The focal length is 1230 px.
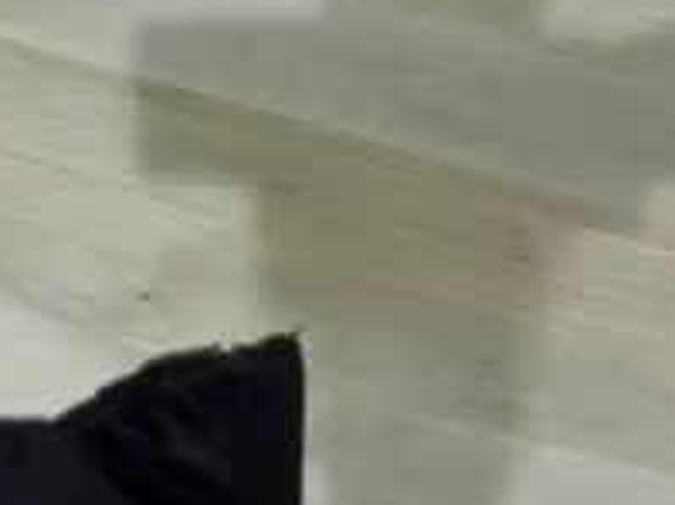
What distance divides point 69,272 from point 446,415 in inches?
5.78

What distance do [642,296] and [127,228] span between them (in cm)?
18.6

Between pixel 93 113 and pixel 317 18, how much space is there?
0.08 meters

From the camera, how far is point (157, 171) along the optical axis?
0.43m

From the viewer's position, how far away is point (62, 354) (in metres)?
0.44

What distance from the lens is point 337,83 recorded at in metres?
0.42

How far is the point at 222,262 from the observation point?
437 mm

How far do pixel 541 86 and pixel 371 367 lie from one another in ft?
0.38

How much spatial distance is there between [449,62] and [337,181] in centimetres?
5.6

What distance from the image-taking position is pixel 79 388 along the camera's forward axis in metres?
0.45

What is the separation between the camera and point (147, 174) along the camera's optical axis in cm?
42.7

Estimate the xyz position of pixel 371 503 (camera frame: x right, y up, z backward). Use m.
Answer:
(0.013, -0.095, -0.466)

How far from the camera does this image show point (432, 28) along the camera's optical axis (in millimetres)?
418

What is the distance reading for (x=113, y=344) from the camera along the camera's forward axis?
1.456ft

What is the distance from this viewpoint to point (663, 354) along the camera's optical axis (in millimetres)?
454

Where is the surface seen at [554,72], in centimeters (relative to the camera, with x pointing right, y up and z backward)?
(7.4, 6.1, -42.4)

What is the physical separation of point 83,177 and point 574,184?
171mm

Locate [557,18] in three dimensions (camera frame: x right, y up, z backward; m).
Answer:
(0.074, 0.079, -0.419)
